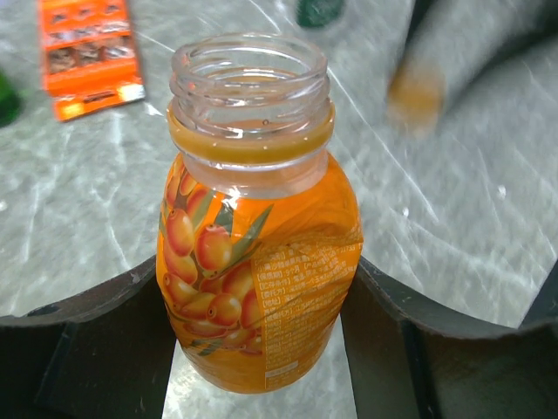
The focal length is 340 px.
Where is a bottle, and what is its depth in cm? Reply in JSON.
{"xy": [261, 253], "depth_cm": 8.5}
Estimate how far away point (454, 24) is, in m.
0.453
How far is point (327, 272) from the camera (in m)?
0.099
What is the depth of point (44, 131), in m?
0.370
